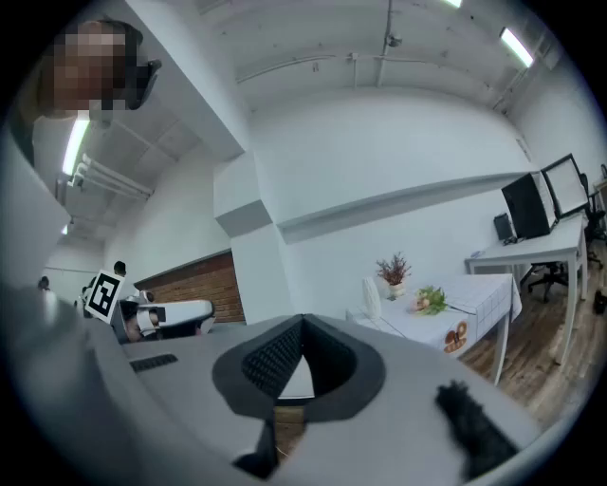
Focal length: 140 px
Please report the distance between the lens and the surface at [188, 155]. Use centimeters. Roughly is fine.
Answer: 150 centimeters
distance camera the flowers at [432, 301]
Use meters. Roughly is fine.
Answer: 0.45 meters
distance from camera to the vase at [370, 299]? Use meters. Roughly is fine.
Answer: 0.63 meters
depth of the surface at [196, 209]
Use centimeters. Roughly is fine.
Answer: 129 centimeters
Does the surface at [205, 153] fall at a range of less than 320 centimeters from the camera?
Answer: Yes
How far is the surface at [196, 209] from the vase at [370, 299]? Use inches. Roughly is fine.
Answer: 68 inches
